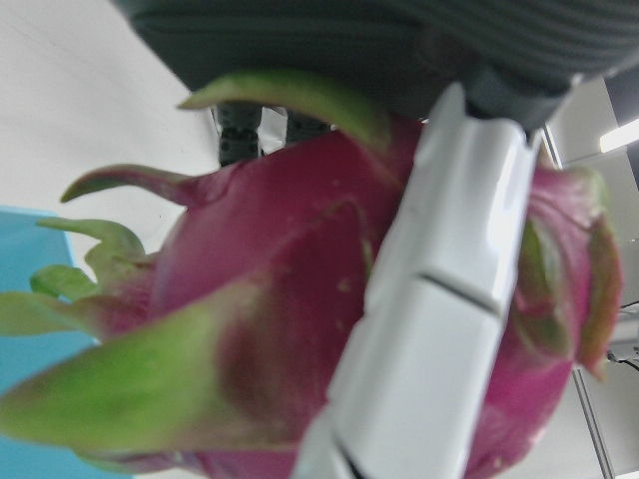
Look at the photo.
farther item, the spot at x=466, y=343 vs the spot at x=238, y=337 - The spot at x=238, y=337
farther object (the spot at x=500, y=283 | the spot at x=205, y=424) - The spot at x=205, y=424
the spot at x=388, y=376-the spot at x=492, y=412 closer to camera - The spot at x=388, y=376
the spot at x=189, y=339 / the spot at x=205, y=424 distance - 1.6 cm
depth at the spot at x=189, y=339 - 8.7 cm
